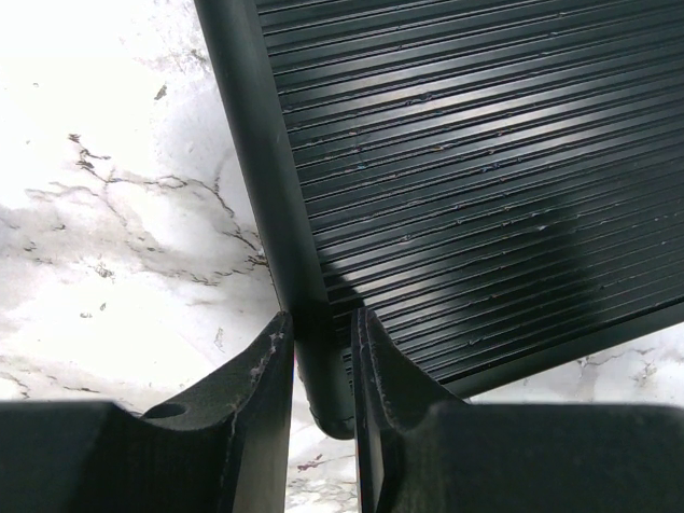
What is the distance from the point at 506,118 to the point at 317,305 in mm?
88

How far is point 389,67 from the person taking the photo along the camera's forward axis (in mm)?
141

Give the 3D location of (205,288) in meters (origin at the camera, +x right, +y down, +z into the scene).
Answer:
(-0.058, 0.014, 0.200)

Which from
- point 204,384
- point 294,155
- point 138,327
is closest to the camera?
point 204,384

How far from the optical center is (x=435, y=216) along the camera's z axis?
0.505 feet

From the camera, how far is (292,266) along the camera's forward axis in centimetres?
14.4

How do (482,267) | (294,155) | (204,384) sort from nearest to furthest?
(204,384), (294,155), (482,267)

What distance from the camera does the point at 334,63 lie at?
13.6cm

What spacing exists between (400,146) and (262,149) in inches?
1.70

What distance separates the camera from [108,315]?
194 millimetres

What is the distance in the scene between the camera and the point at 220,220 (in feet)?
0.632

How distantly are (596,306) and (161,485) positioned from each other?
177 millimetres

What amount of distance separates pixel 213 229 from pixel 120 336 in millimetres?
62

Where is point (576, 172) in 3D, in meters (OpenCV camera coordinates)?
(0.084, -0.030, 0.164)

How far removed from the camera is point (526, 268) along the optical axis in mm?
166

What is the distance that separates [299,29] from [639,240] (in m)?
0.146

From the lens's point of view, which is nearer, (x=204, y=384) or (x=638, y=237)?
(x=204, y=384)

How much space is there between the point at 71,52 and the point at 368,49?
0.106 metres

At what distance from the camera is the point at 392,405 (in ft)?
0.240

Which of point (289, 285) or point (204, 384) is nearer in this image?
point (204, 384)

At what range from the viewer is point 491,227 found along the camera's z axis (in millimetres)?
160

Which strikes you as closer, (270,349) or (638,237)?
(270,349)

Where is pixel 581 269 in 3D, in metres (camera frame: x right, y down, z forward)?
(0.090, 0.005, 0.173)
